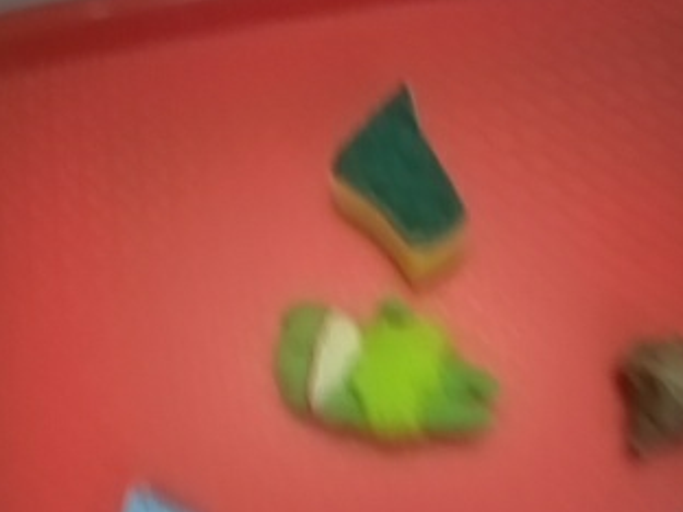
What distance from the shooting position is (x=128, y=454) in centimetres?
25.6

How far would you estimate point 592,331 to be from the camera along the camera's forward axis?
25.9cm

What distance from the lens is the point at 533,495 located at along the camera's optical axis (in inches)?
9.51

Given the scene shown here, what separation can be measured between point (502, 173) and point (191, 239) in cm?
12.0

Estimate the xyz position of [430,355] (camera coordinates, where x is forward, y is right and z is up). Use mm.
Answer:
(235, 29, -32)

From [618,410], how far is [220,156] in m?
0.178

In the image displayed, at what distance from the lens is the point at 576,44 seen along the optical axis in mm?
296

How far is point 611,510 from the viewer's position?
238 millimetres

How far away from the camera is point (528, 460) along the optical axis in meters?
0.245

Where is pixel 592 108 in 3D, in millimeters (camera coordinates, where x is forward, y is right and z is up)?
(287, 98, 59)

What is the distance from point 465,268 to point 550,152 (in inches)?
2.28

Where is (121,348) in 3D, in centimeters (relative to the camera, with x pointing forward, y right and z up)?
(26.8, -8.1, -3.4)

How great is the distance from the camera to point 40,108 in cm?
30.2

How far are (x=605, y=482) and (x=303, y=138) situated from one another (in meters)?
0.171

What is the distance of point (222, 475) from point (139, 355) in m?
0.054

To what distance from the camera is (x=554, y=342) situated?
258 millimetres

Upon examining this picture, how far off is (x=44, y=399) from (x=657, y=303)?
0.751ft

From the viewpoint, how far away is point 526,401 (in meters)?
0.252
